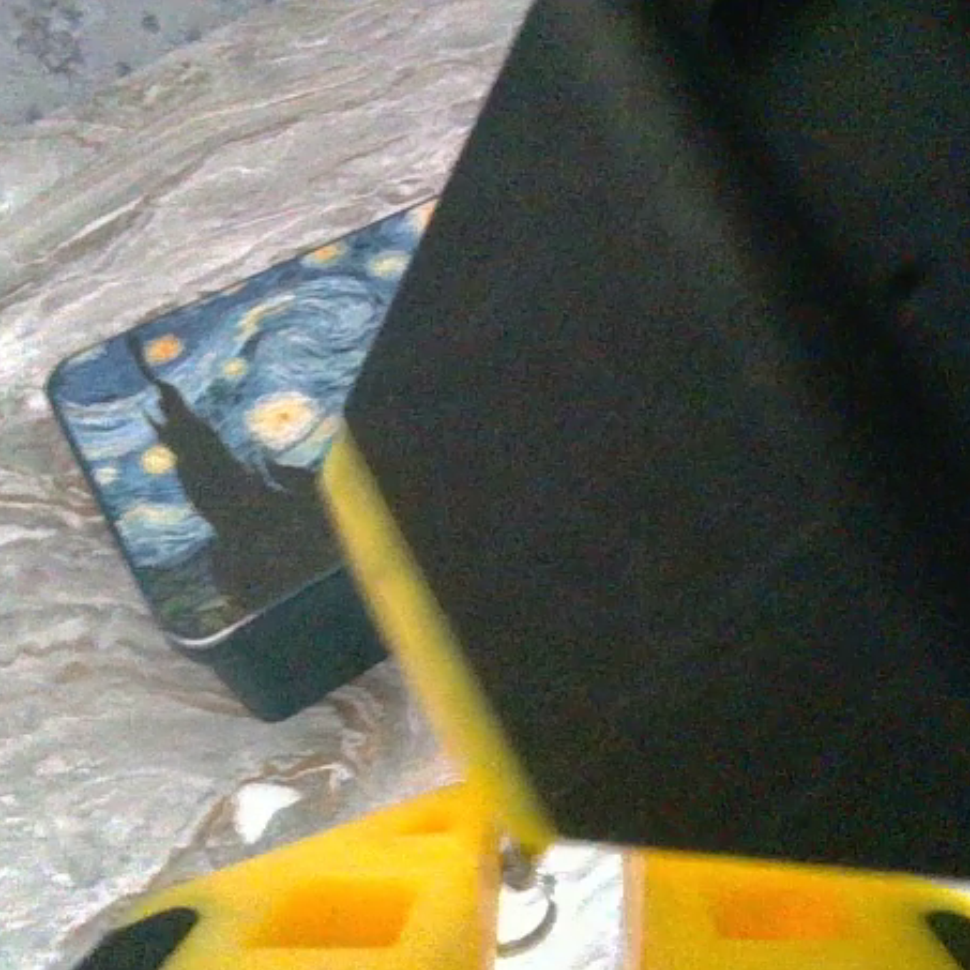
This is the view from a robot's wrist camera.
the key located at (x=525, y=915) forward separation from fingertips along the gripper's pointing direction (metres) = 0.113
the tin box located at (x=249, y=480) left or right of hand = left
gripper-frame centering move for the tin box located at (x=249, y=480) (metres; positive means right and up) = [-0.095, -0.031]
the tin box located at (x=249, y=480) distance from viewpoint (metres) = 0.259
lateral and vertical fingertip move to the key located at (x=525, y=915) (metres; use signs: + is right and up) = [-0.010, -0.155]
